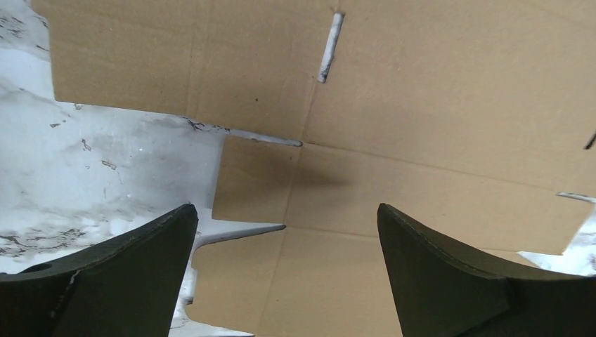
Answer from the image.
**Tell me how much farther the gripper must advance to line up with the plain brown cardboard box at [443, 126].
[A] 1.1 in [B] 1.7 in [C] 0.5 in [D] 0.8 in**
[B] 1.7 in

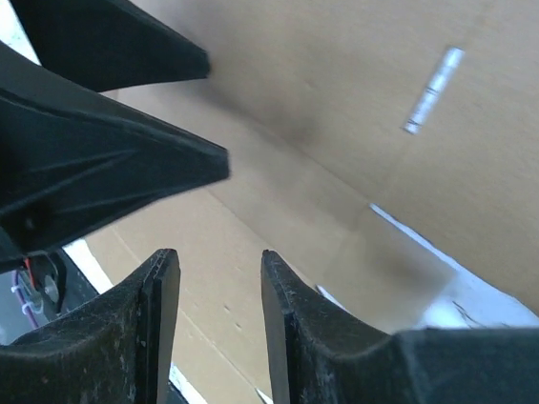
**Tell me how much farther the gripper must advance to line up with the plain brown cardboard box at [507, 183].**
0.2 in

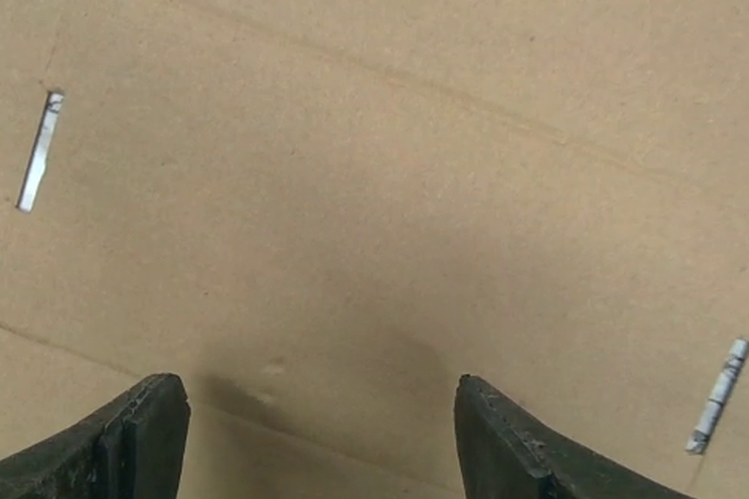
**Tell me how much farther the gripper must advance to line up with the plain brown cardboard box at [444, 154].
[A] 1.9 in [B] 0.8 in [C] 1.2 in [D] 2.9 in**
[A] 1.9 in

